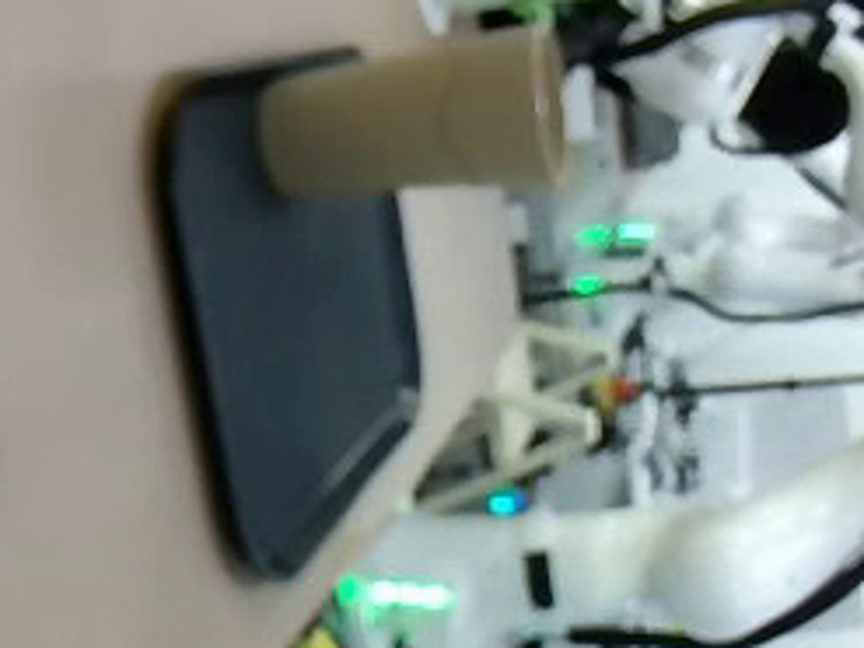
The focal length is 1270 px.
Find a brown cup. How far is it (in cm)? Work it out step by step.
Location: (459, 113)
Edge pixels: (409, 55), (414, 184)
Span in pixels = sqrt((414 - 409)**2 + (184 - 55)**2) = 129 px
Physical span ~ 6.2 cm
Distance from the camera = focal length * physical span / span in pixels = 1270 * 6.2 / 129 = 61.0 cm
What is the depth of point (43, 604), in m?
0.483
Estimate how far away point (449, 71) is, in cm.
56.2
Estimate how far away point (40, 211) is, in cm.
49.1
